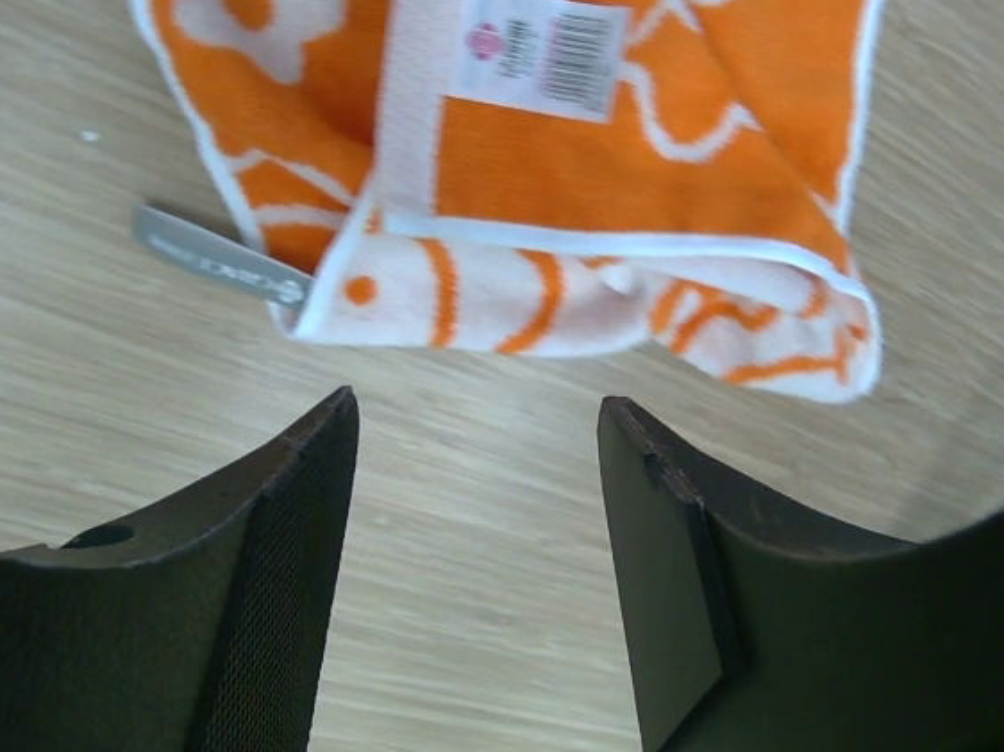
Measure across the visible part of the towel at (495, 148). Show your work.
Actual span ~ 23.1 cm
Edge pixels: (199, 148), (861, 148)
Span in pixels = 861 - 199 = 662 px
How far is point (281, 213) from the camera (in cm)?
22.2
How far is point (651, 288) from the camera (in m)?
0.25
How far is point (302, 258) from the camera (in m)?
0.23
